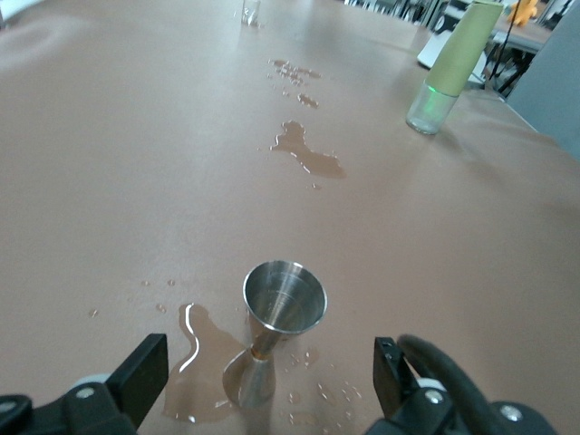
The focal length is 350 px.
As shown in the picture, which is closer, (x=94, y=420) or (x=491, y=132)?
(x=94, y=420)

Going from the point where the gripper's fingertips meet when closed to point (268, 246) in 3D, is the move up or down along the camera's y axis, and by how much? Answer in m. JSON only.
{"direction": "up", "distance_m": 0.035}

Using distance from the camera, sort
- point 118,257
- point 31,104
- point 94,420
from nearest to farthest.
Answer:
point 94,420 → point 118,257 → point 31,104

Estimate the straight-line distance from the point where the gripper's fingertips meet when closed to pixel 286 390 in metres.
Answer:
0.133

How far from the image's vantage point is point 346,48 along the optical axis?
3.353 ft

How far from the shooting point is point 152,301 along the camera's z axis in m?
0.301

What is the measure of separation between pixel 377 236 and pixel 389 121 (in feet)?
1.174

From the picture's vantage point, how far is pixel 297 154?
53.2 cm

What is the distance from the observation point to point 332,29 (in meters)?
1.137

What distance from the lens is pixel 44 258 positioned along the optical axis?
0.304 metres

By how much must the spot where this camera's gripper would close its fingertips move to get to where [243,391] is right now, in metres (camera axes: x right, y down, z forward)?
(-0.028, 0.068, 0.103)

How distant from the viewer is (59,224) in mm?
333

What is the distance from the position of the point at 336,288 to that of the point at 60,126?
394 mm

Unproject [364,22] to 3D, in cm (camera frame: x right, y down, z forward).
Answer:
(27.7, -76.7, 134.2)

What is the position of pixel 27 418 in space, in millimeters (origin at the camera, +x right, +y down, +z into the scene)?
(-75, 56, 99)

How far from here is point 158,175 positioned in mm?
417

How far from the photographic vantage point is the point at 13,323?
0.855 ft

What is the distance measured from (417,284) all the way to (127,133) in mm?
410

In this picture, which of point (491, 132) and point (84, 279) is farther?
point (491, 132)

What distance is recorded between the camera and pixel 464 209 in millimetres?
541

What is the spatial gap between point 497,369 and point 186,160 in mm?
419

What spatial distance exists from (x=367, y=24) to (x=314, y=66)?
0.652 metres

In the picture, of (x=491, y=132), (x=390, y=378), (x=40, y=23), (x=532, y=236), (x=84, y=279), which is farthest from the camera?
(x=491, y=132)

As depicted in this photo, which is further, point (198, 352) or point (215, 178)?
point (215, 178)

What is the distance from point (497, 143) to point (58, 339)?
2.813 ft

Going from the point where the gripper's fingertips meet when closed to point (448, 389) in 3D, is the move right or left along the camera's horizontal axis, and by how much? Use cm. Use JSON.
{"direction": "right", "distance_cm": 5.6}

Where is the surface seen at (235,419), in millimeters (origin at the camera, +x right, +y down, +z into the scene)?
(-42, 143, 252)
